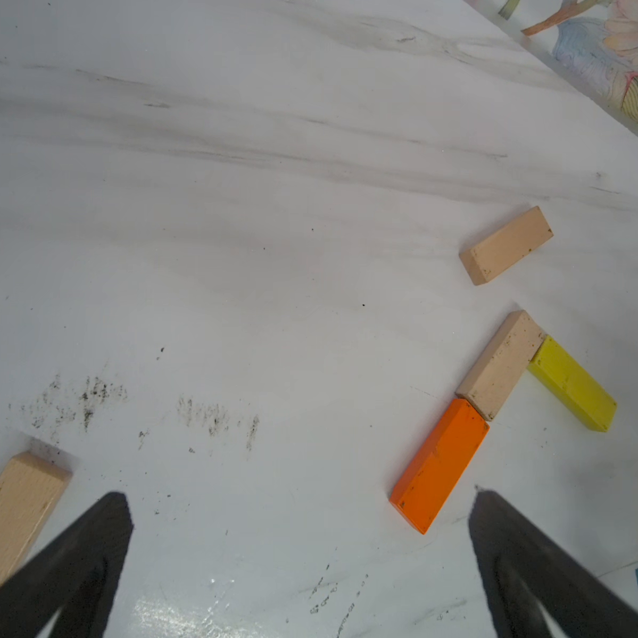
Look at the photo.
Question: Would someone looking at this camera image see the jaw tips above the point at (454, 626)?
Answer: Yes

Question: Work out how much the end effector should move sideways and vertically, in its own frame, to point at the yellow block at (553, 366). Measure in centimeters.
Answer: Right 20.4 cm / down 8.1 cm

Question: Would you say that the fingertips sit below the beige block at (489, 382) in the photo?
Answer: Yes

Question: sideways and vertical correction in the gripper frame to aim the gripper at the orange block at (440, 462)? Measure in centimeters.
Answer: Right 9.7 cm / down 11.4 cm

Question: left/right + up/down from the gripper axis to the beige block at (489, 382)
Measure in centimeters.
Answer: Right 14.2 cm / down 7.9 cm

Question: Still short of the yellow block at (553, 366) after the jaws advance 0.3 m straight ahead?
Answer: No

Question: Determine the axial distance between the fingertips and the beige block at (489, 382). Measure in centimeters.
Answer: 15.7 cm

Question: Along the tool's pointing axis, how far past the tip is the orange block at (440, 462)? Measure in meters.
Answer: 0.117 m

